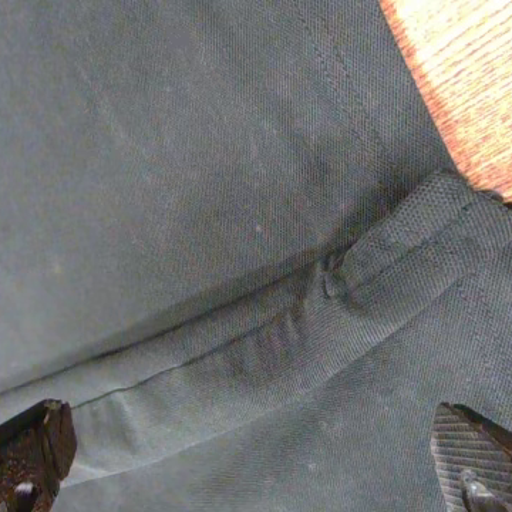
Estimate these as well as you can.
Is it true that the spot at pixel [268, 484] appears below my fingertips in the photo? yes
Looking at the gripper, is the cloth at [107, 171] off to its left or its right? left
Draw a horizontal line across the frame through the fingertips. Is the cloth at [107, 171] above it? yes
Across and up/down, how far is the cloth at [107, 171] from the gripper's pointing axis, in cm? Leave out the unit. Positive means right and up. [-5.7, 2.6]
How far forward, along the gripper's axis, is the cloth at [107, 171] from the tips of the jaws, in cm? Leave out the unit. 10.4
